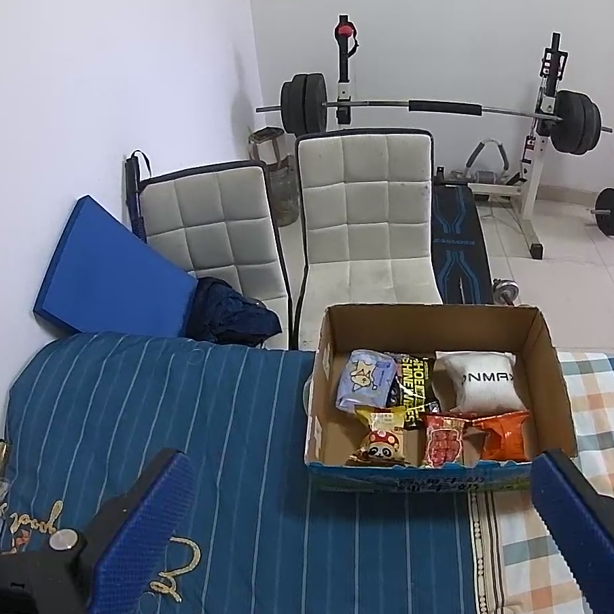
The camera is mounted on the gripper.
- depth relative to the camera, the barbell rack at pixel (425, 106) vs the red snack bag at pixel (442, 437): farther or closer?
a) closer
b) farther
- b
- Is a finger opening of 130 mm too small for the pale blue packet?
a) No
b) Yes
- a
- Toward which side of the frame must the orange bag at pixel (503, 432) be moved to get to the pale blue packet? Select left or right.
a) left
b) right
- a
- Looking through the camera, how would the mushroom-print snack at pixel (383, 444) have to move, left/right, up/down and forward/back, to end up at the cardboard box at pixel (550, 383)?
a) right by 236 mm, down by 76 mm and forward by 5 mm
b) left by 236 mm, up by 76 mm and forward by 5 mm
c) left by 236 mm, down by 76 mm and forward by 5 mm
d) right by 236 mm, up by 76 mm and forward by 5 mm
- d
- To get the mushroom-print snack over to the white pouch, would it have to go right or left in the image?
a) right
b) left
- a
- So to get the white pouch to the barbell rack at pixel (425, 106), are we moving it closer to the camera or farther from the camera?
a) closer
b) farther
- b
